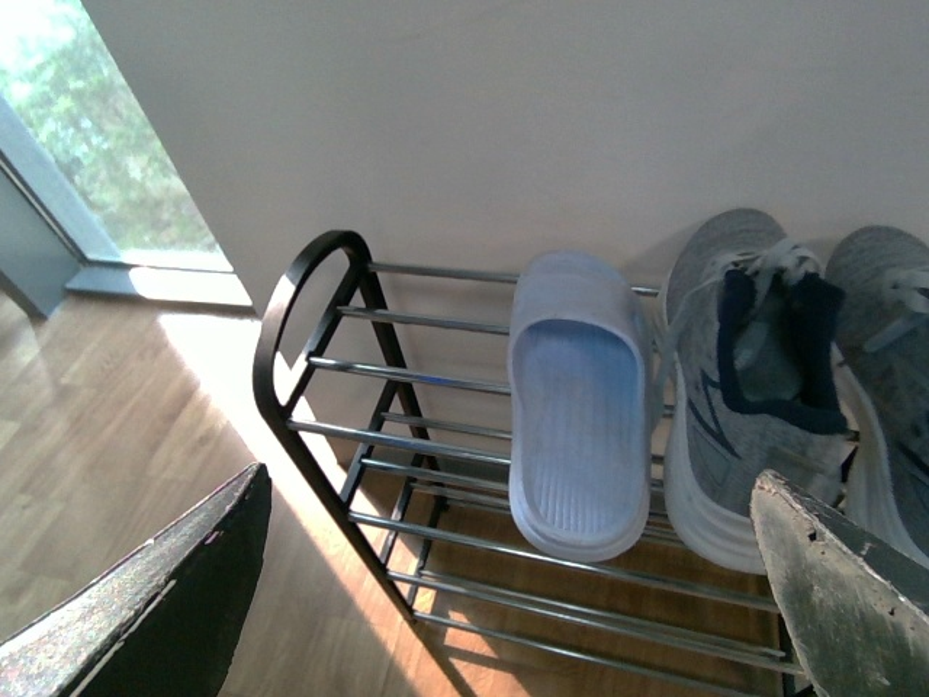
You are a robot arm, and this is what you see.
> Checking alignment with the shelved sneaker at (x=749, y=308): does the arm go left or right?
Right
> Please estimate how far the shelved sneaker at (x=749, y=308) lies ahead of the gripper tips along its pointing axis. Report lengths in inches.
~8.3 in
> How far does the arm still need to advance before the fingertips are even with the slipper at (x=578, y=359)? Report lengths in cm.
~27.7 cm
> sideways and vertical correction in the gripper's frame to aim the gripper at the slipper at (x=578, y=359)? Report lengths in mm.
Right: 71 mm; down: 138 mm
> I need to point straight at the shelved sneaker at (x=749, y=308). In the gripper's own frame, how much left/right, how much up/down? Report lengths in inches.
Right: 5.8 in; down: 2.6 in
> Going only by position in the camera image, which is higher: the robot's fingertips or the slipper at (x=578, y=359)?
The slipper at (x=578, y=359)
